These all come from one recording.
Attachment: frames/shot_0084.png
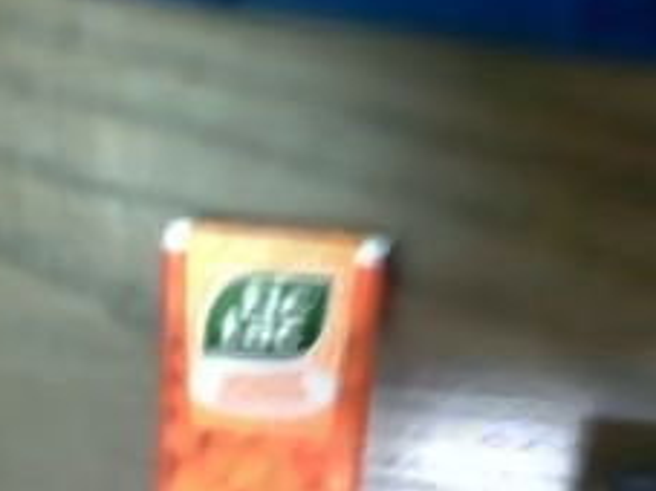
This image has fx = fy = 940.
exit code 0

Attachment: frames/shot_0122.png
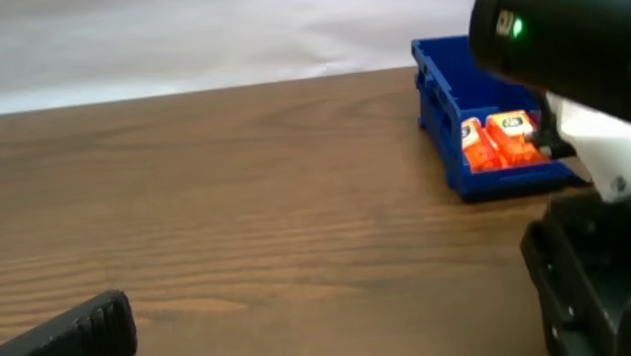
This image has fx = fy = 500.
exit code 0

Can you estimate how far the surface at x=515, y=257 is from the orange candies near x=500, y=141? 10.3cm
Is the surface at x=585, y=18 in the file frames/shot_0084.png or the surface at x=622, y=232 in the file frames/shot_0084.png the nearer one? The surface at x=585, y=18 in the file frames/shot_0084.png
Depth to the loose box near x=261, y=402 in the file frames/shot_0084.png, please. 16.6cm
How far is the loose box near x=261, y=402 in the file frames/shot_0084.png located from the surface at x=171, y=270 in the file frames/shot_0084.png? 2.8cm
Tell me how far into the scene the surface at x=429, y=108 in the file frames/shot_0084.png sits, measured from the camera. 17.1cm
